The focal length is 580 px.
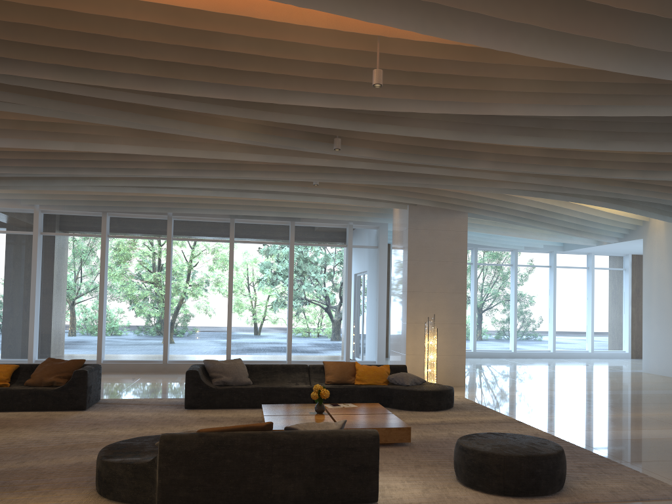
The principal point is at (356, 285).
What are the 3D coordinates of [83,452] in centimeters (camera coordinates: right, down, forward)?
(-278, 171, 595)

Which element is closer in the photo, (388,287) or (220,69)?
(220,69)

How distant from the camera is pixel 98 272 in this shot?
12.9 m

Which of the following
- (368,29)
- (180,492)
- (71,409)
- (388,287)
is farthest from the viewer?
(388,287)

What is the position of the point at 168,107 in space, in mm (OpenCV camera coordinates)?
(-2047, -1936, 6343)

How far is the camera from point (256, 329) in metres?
13.6

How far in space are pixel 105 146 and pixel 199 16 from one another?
342 centimetres

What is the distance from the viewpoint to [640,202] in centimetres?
1131

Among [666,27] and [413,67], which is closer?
[666,27]

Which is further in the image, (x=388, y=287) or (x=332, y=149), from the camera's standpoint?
(x=388, y=287)

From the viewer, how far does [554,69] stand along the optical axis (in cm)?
552

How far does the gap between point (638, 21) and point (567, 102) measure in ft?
4.27

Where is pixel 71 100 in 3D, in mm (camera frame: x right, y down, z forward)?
(-2905, -1889, 5947)

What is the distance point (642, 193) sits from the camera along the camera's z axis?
9697 millimetres

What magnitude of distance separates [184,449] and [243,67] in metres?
3.31

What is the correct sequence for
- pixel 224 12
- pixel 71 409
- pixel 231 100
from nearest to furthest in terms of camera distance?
pixel 224 12, pixel 231 100, pixel 71 409

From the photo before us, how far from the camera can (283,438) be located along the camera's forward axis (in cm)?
442

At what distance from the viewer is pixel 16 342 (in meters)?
12.6

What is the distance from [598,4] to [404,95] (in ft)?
6.19

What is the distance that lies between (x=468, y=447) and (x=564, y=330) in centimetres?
1541

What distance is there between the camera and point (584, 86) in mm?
5607

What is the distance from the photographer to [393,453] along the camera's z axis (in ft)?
20.3

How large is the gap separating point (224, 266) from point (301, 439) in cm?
953
